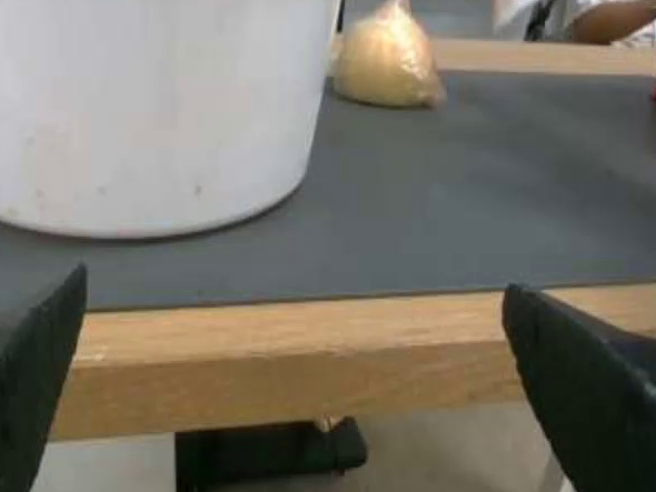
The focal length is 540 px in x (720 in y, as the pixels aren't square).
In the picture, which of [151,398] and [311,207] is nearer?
[151,398]

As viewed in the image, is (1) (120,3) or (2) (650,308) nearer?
(1) (120,3)

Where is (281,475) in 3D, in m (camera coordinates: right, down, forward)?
(-0.106, 0.396, 1.216)

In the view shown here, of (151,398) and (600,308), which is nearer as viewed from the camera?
(151,398)

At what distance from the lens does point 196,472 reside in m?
1.146

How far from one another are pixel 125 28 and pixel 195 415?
97 millimetres

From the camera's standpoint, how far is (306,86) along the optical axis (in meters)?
0.238

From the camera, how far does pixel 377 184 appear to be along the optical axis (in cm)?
29.8

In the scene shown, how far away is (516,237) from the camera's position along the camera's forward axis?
266 millimetres

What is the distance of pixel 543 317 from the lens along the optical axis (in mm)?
118

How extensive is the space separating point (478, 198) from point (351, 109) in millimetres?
150

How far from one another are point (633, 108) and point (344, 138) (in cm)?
31.9

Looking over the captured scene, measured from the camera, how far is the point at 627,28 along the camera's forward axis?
1.958 meters

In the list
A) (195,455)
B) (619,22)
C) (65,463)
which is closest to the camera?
(65,463)

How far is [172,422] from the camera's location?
6.69 inches

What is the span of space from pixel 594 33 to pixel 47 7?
2.217 metres

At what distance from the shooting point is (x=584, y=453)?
10.3 centimetres

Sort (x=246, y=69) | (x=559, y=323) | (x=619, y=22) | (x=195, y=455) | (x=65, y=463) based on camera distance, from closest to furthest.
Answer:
1. (x=559, y=323)
2. (x=246, y=69)
3. (x=65, y=463)
4. (x=195, y=455)
5. (x=619, y=22)

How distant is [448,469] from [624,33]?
51.97 inches

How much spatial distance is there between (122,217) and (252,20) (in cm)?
7.3

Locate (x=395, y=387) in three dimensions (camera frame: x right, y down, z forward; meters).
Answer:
(0.023, 0.037, 0.190)

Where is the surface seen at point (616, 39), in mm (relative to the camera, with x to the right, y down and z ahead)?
(961, -519, 2015)

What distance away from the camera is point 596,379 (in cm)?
10.1
